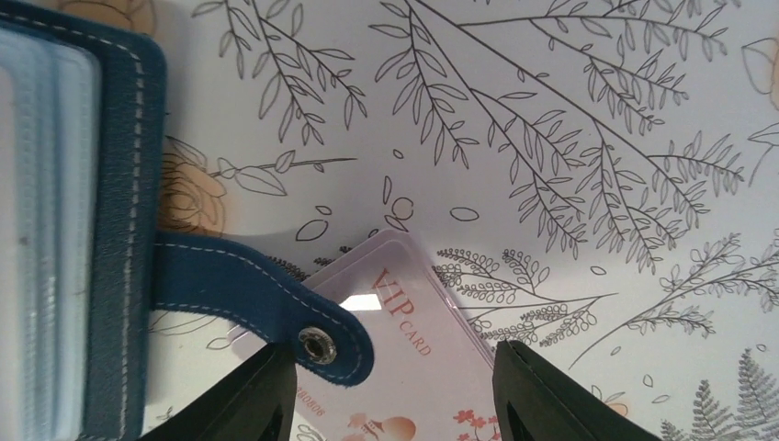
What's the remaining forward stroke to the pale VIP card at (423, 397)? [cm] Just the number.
1.4
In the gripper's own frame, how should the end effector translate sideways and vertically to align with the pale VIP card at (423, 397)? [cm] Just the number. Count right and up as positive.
[0.7, -2.8]
